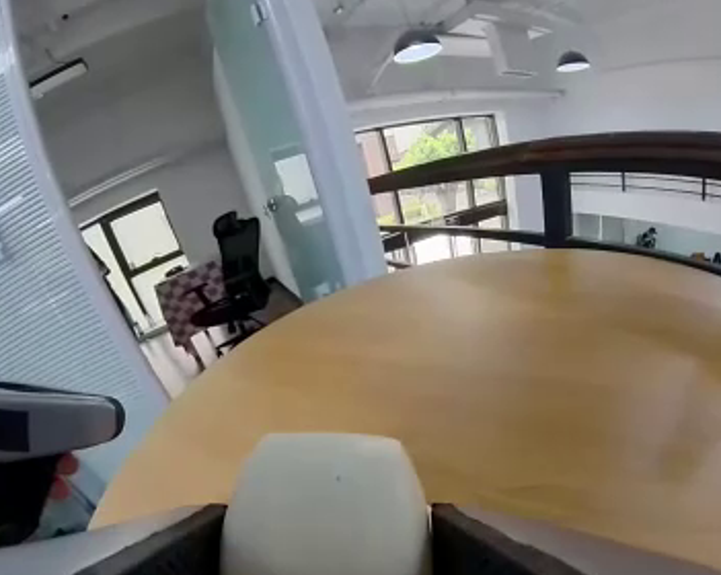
Comparing how far the cup at (323, 549) and the spot at (518, 126) are from the camera, the nearer is the cup at (323, 549).
The distance from the camera to the spot at (278, 471) is 0.07 meters.
Depth-wise, of the spot at (598, 161) and the spot at (442, 493), the nearer is the spot at (442, 493).
In this image, the depth of the spot at (68, 407) is roughly 0.10 meters.
Along the camera's viewing axis, the spot at (150, 265) is 3.65 meters out.
The direct distance between the spot at (68, 407) and the cup at (323, 549) works out to 0.14 meters.
The spot at (372, 167) sits 5.03 meters from the camera.
